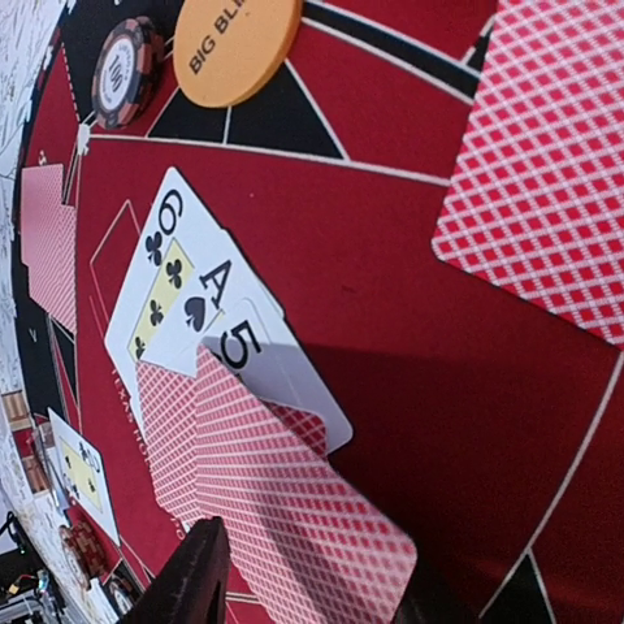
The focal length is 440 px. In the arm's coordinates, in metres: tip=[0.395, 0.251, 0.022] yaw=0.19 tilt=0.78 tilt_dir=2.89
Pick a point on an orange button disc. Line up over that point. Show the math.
Orange button disc: pixel (238, 46)
Spot straight below the gripper: (296, 535)
Gap right in the image ≈ -0.021 m
Gap up in the image ≈ 0.118 m
Image right, in the arm's axes = (cos(yaw), sin(yaw)) = (cos(0.19), sin(0.19)) = (0.982, 0.189)
Image up, in the arm's axes = (-sin(yaw), cos(yaw)) = (-0.189, 0.982)
Move = gap right × image right + gap up × image up = -0.021 × (0.982, 0.189) + 0.118 × (-0.189, 0.982) = (-0.043, 0.112) m
New position = tip + move = (0.395, 0.251) + (-0.043, 0.112) = (0.352, 0.363) m
Length of the move = √((-0.043)² + 0.112²) = 0.120 m
Lined up already (within 0.02 m)? 0.120 ≥ 0.02, so no
